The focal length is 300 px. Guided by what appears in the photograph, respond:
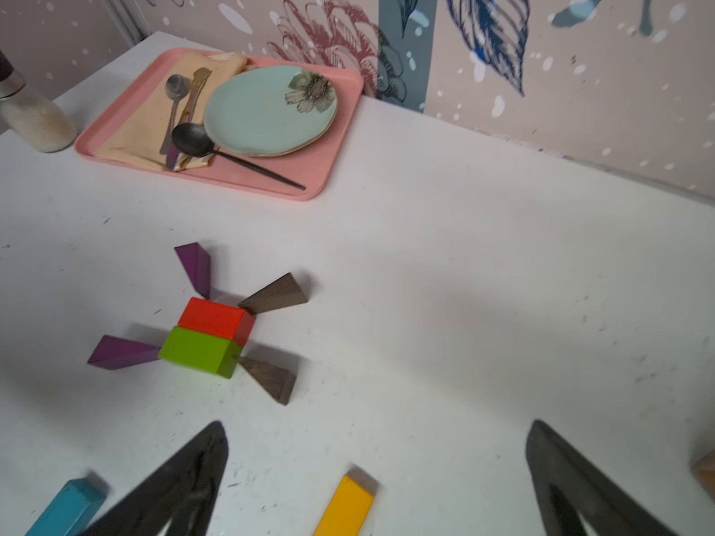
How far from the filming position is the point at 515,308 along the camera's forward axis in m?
0.317

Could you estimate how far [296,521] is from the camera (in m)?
0.251

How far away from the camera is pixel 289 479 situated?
264 mm

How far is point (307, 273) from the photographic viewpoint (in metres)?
0.354

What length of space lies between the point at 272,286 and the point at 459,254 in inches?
8.42

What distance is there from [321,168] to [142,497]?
395 millimetres

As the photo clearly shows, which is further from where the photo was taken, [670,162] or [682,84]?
[670,162]

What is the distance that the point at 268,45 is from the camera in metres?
0.551

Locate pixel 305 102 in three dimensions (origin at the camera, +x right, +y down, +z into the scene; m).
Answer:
(-0.080, -0.243, 0.479)

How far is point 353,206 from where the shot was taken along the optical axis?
39.4cm

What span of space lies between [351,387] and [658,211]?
43.3cm

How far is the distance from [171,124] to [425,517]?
0.565 metres

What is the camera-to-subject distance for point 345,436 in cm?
27.5

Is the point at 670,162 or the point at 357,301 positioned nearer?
the point at 357,301

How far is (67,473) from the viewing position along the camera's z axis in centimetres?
28.1

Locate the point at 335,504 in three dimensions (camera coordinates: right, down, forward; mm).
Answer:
(-17, 175, 241)

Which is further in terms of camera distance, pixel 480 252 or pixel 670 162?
pixel 670 162
